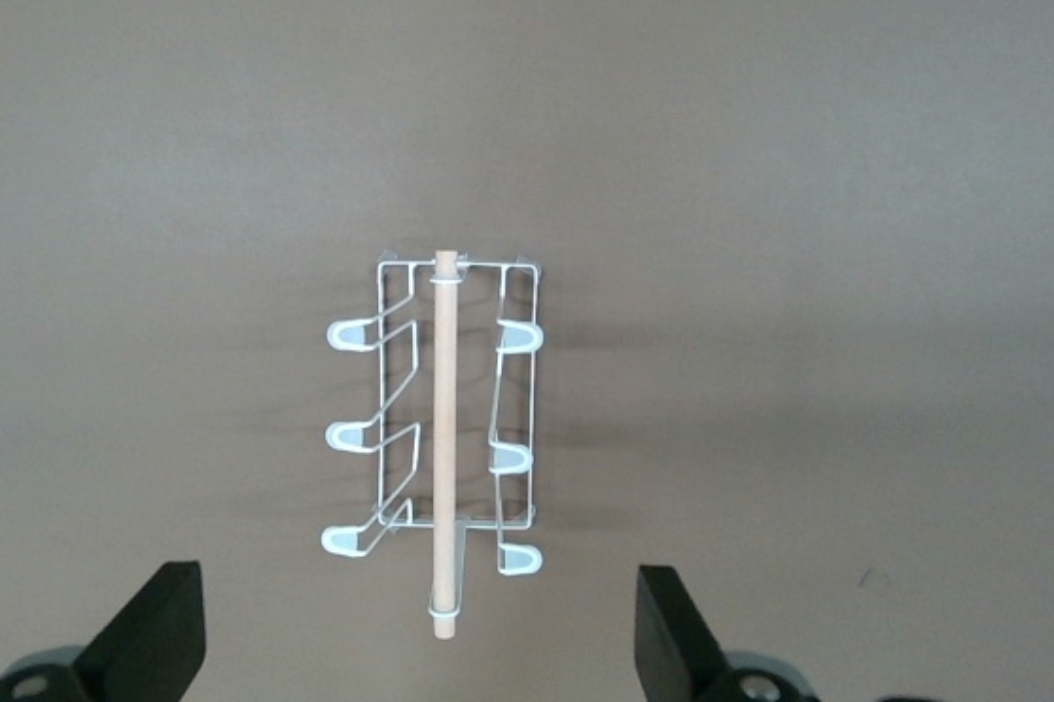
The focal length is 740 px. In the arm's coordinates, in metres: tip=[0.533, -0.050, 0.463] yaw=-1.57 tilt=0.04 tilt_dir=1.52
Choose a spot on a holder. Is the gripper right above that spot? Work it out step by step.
Holder: at (511, 458)
Going straight down, the gripper lands at: (478, 357)
Gap right in the image ≈ 0.026 m
Gap up in the image ≈ -0.046 m
Image right, in the arm's axes = (cos(yaw), sin(yaw)) = (cos(-1.57), sin(-1.57)) = (0.001, -1.000)
Image up, in the arm's axes = (-sin(yaw), cos(yaw)) = (1.000, 0.001)
Move = gap right × image right + gap up × image up = 0.026 × (0.001, -1.000) + (-0.046) × (1.000, 0.001) = (-0.046, -0.026) m
Goal = tip + move = (0.533, -0.050) + (-0.046, -0.026) = (0.487, -0.076) m
Distance to move = √((-0.046)² + (-0.026)²) = 0.053 m
Lined up (within 0.02 m)? 0.053 ≥ 0.02, so no
